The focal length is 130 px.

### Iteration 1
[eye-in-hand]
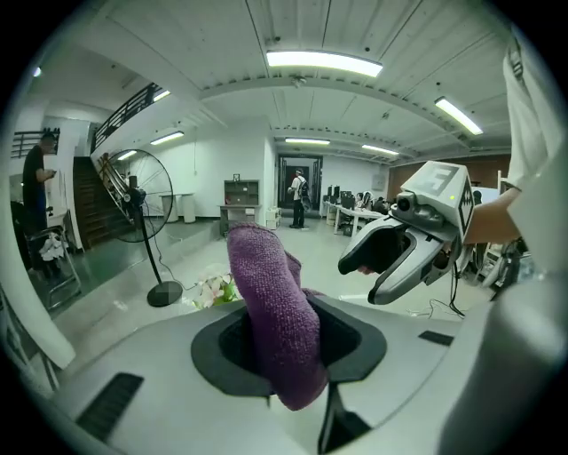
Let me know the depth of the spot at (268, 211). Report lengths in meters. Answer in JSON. {"estimate_m": 3.54}
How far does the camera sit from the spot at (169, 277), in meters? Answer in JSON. {"estimate_m": 1.39}
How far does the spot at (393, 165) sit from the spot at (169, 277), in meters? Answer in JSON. {"estimate_m": 7.17}

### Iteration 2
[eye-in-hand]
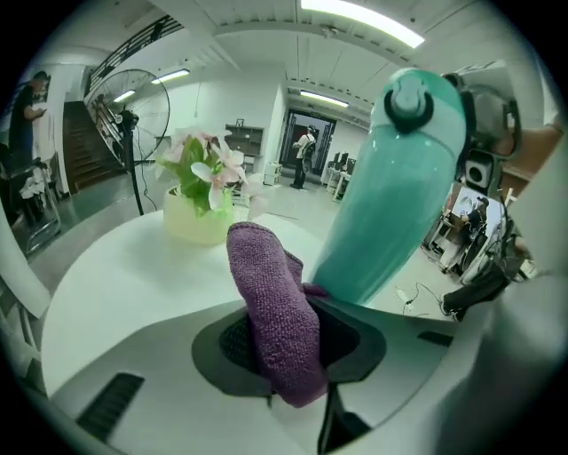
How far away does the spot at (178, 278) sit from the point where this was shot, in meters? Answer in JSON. {"estimate_m": 0.14}
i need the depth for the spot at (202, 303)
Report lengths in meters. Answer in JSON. {"estimate_m": 0.12}
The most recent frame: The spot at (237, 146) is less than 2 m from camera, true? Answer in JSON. {"estimate": false}
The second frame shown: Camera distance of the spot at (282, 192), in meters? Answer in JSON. {"estimate_m": 3.12}

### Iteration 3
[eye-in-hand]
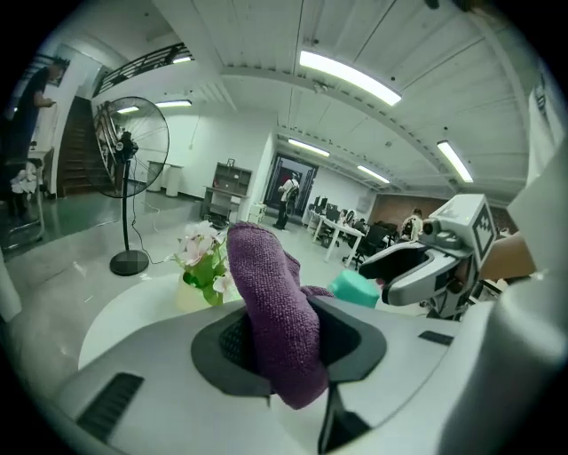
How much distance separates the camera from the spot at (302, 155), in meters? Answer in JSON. {"estimate_m": 4.66}
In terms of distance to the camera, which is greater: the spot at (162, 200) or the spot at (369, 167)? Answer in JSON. {"estimate": "spot at (369, 167)"}
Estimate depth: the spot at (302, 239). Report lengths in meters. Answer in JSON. {"estimate_m": 3.69}
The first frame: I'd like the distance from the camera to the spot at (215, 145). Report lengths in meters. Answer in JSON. {"estimate_m": 2.90}

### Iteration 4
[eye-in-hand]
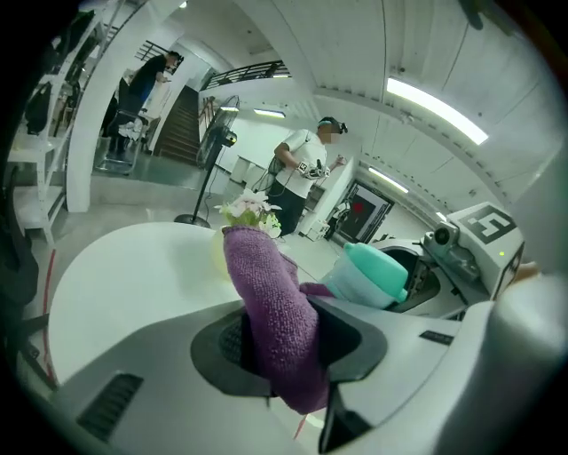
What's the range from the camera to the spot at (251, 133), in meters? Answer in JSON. {"estimate_m": 3.99}
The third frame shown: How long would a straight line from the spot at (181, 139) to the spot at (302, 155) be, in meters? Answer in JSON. {"estimate_m": 3.95}
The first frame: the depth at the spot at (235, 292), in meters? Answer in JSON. {"estimate_m": 0.27}
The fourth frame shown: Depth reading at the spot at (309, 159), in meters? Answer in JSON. {"estimate_m": 1.19}
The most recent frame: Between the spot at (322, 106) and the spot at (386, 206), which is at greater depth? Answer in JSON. {"estimate": "spot at (386, 206)"}
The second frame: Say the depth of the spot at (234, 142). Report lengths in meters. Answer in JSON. {"estimate_m": 2.63}
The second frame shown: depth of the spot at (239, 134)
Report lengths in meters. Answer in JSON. {"estimate_m": 2.55}
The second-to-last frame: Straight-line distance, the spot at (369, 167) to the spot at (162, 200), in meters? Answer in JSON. {"estimate_m": 5.66}
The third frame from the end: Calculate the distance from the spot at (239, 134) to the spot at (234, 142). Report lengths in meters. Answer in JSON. {"estimate_m": 0.21}
